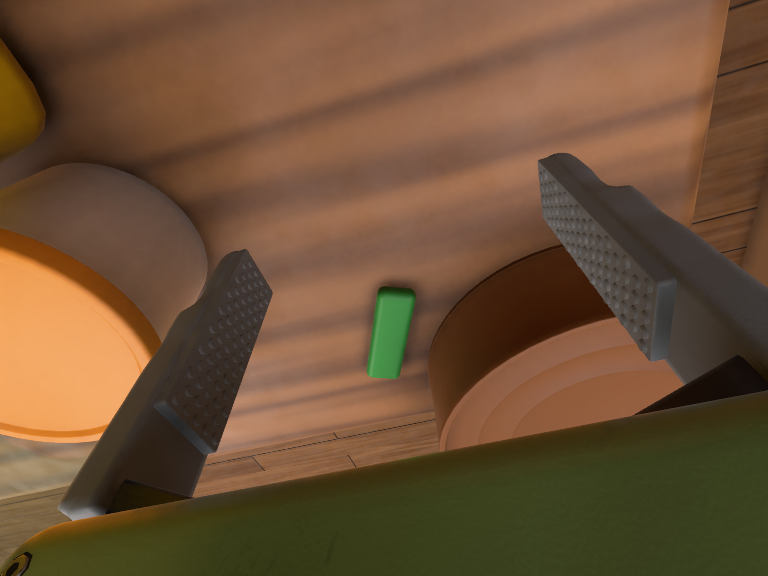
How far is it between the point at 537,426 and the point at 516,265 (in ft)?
0.285

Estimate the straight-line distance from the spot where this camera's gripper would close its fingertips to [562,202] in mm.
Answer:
57

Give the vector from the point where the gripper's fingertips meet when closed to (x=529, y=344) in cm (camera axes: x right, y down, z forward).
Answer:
(6.1, 4.4, 3.0)

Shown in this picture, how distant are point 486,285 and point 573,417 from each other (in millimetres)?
82

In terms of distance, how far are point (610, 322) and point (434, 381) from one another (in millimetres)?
106

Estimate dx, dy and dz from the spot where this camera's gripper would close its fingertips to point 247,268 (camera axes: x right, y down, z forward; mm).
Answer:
(-52, 13, 0)

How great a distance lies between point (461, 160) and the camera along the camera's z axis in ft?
0.608

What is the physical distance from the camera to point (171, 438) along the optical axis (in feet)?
0.312

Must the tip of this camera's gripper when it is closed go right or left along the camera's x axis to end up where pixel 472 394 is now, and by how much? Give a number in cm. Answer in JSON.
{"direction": "right", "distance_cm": 4.0}

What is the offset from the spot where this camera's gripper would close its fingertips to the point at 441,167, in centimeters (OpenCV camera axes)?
(2.4, -3.7, 4.2)

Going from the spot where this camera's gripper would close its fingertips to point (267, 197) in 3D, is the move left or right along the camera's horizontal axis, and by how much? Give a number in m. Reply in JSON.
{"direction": "left", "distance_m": 0.059}

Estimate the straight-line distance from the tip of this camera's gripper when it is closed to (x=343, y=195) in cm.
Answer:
6.0

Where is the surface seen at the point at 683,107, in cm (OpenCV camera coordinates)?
(13.0, -7.8, 17.4)

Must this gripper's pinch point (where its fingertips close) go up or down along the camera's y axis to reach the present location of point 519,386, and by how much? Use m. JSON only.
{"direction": "down", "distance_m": 0.067}

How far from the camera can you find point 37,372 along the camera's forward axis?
0.151m

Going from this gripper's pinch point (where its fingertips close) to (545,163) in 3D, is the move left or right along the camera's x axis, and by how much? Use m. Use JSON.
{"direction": "right", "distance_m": 0.048}

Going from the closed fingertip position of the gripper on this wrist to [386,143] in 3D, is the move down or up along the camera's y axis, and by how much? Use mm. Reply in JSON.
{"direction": "up", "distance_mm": 45}

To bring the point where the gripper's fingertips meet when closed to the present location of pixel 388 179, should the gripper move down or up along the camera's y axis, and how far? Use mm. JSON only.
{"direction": "up", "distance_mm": 32}

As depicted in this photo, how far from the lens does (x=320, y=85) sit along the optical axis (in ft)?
0.544

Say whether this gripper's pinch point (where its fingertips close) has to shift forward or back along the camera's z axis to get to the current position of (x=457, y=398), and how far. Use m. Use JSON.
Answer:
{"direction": "forward", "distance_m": 0.052}
